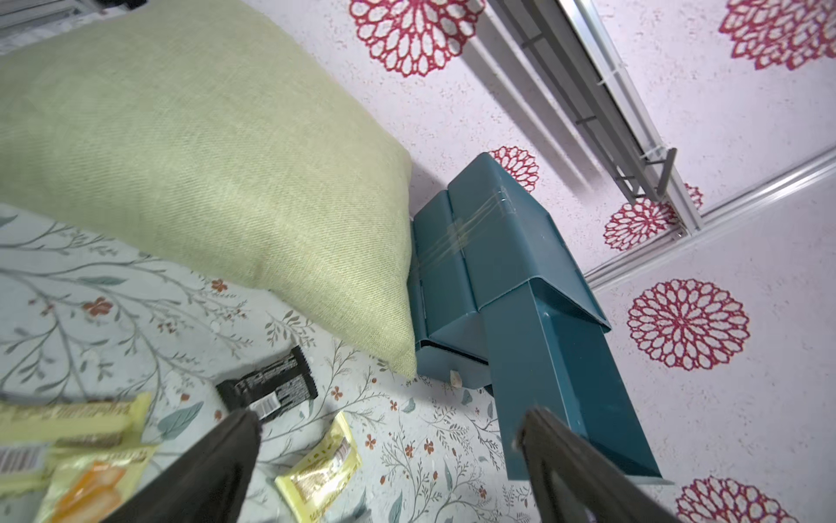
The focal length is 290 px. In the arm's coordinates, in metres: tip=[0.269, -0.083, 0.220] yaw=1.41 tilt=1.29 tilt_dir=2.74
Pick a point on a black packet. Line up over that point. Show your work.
Black packet: pixel (268, 391)
Going straight down, the gripper lands at: (210, 491)
Error right in the picture ~ 0.017 m
Error up in the picture ~ 0.069 m
Picture right, in the arm's axes = (cos(yaw), sin(yaw)) = (cos(1.41), sin(1.41)) = (0.160, 0.987)
Picture up, in the arm's axes = (-sin(yaw), cos(yaw)) = (-0.987, 0.160)
Move = error right * picture right + error up * picture up = 0.017 * (0.160, 0.987) + 0.069 * (-0.987, 0.160) = (-0.065, 0.028) m
New position = tip + move = (0.269, -0.083) + (-0.065, 0.028) = (0.204, -0.055) m
Length of the move = sqrt((-0.065)**2 + 0.028**2) = 0.071 m
Lined up before the move (within 0.02 m)? 0.071 >= 0.02, so no
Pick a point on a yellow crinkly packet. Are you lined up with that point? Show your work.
Yellow crinkly packet: pixel (315, 482)
Going straight down, the gripper lands at: (210, 491)
Error right in the picture ~ 0.073 m
Error up in the picture ~ 0.009 m
Picture right, in the arm's axes = (cos(yaw), sin(yaw)) = (cos(1.41), sin(1.41)) = (0.160, 0.987)
Picture up, in the arm's axes = (-sin(yaw), cos(yaw)) = (-0.987, 0.160)
Move = error right * picture right + error up * picture up = 0.073 * (0.160, 0.987) + 0.009 * (-0.987, 0.160) = (0.003, 0.073) m
New position = tip + move = (0.269, -0.083) + (0.003, 0.073) = (0.272, -0.010) m
Length of the move = sqrt(0.003**2 + 0.073**2) = 0.073 m
Lined up (within 0.02 m)? 0.073 >= 0.02, so no
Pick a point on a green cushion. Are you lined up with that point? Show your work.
Green cushion: pixel (184, 138)
Going straight down, the gripper lands at: (210, 491)
Error right in the picture ~ -0.117 m
Error up in the picture ~ 0.167 m
Picture right, in the arm's axes = (cos(yaw), sin(yaw)) = (cos(1.41), sin(1.41)) = (0.160, 0.987)
Picture up, in the arm's axes = (-sin(yaw), cos(yaw)) = (-0.987, 0.160)
Move = error right * picture right + error up * picture up = -0.117 * (0.160, 0.987) + 0.167 * (-0.987, 0.160) = (-0.184, -0.089) m
New position = tip + move = (0.269, -0.083) + (-0.184, -0.089) = (0.085, -0.172) m
Length of the move = sqrt((-0.184)**2 + (-0.089)**2) = 0.204 m
Lined up (within 0.02 m)? 0.204 >= 0.02, so no
